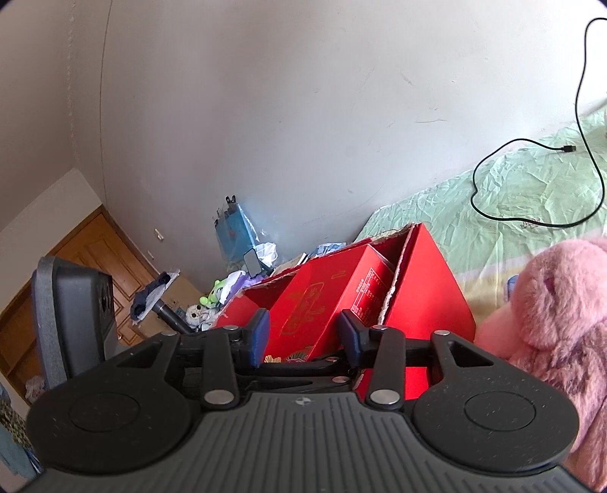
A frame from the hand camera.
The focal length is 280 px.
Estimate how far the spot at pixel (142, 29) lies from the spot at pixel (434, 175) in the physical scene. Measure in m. 1.05 meters
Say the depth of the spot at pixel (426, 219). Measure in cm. 48 centimeters
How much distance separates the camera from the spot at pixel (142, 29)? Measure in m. 0.64 meters
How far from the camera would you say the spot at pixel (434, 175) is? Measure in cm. 56 centimeters
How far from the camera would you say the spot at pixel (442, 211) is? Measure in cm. 46 centimeters
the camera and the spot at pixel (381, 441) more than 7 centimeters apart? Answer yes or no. no
